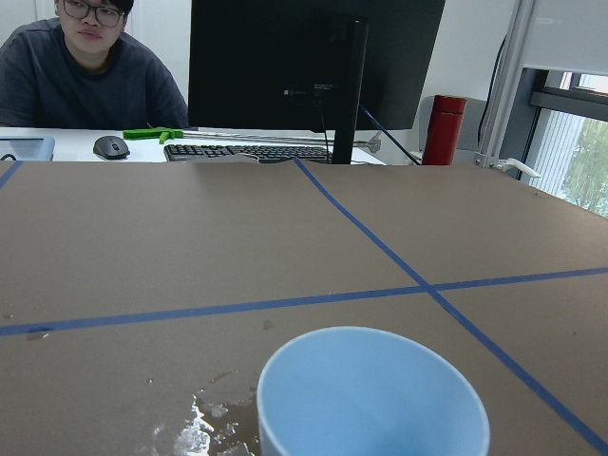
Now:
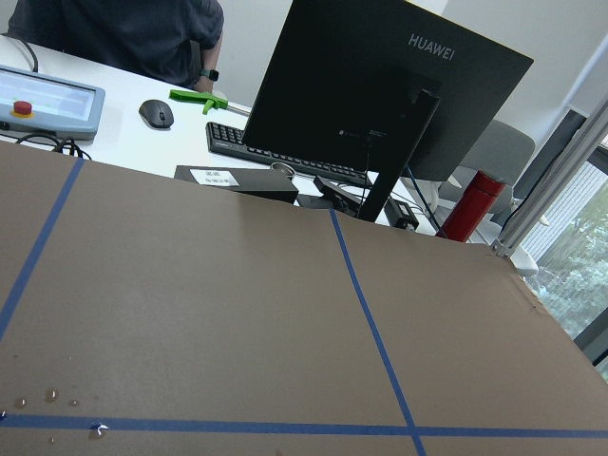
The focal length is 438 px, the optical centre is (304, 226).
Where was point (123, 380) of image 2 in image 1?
[71, 293]
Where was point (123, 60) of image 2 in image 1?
[71, 118]
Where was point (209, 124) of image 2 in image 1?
[166, 147]
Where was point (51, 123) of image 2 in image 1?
out of view
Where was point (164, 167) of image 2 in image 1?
hidden
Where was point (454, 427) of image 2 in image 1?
[476, 280]
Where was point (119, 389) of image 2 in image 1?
[66, 300]
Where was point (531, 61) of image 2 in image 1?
out of view
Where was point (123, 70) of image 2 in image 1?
[74, 129]
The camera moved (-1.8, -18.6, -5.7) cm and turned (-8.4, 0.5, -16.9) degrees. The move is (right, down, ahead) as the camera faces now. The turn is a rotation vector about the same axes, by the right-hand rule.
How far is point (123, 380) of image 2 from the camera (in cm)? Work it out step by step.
Same point in image 1: (71, 293)
Lens distortion: small
Without the rotation = (71, 293) rotated by (8.4, -0.5, 16.9) degrees = (66, 158)
Disparity in y = 158 - 380 = -222 px
Pixels from centre = 158 - 226 = -68 px
Depth = (focal length · move down - pixels from centre · move ahead) / disparity = (438 · (-18.6) - (-68) · (-5.7)) / (-222) = (-8146.8 - 387.6) / (-222) = -8534.4 / (-222) = 38.4 cm
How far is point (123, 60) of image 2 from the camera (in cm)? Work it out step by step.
Same point in image 1: (71, 118)
Lens distortion: small
Without the rotation = (71, 118) rotated by (8.4, -0.5, 16.9) degrees = (106, -23)
Disparity in y = -23 - 60 = -83 px
Pixels from centre = -23 - 226 = -249 px
Depth = (focal length · move down - pixels from centre · move ahead) / disparity = (438 · (-18.6) - (-249) · (-5.7)) / (-83) = (-8146.8 - 1419.3) / (-83) = -9566.1 / (-83) = 115.3 cm
